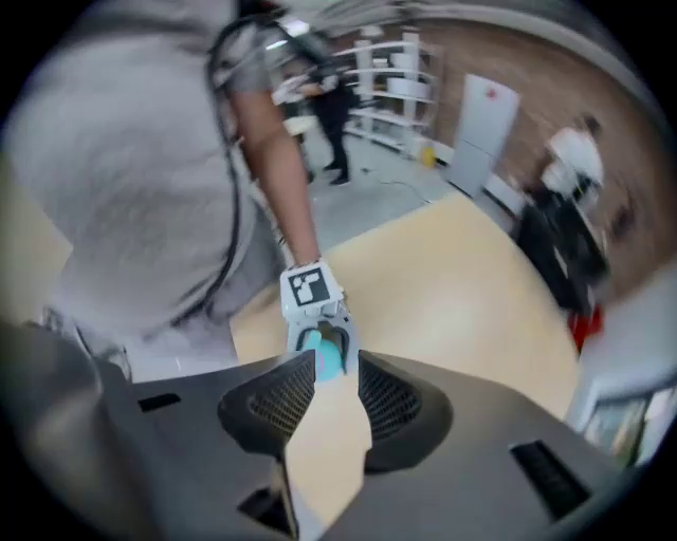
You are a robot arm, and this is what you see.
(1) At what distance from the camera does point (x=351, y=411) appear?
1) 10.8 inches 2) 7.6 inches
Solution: 1) 10.8 inches
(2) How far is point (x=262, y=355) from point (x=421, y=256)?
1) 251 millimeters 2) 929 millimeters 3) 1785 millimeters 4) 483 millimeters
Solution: 4) 483 millimeters
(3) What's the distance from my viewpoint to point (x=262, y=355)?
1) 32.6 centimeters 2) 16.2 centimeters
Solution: 1) 32.6 centimeters
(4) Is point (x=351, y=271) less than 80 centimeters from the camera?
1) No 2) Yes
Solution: 2) Yes
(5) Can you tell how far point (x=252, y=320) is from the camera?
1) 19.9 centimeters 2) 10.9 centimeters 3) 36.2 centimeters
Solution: 3) 36.2 centimeters
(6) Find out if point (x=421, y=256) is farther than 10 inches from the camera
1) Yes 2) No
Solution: 1) Yes
